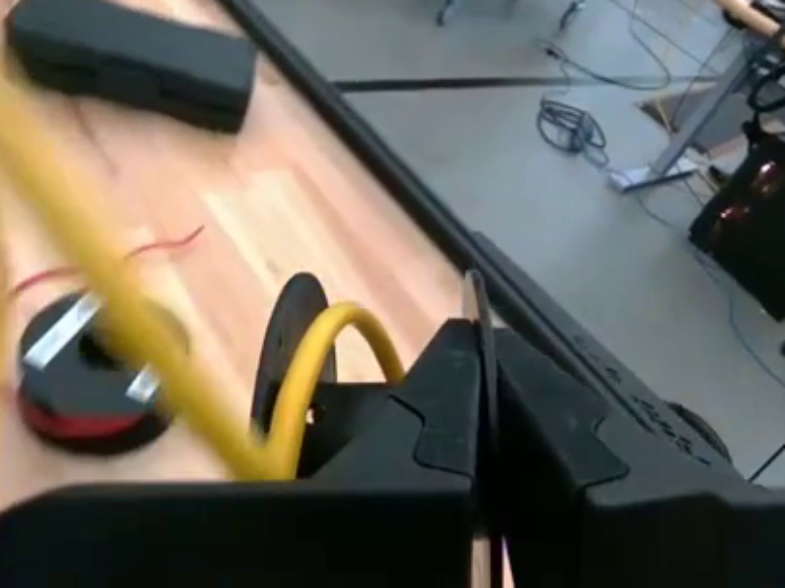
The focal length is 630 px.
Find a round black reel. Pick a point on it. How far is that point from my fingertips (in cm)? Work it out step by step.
Where the fingertips would meet: pixel (482, 348), depth ≈ 10.9 cm
Round black reel: pixel (90, 402), depth ≈ 24.8 cm
Ahead = object depth - fingertip depth = 24.8 - 10.9 = 13.9 cm
Right of the fingertips ≈ -14.2 cm
Down from the fingertips ≈ 4.5 cm
Straight-line distance = √(ahead² + right² + down²) = √(13.9² + (-14.2)² + 4.5²) = 20.4 cm
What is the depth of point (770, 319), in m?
2.192
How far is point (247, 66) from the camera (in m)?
0.467
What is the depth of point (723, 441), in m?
1.627
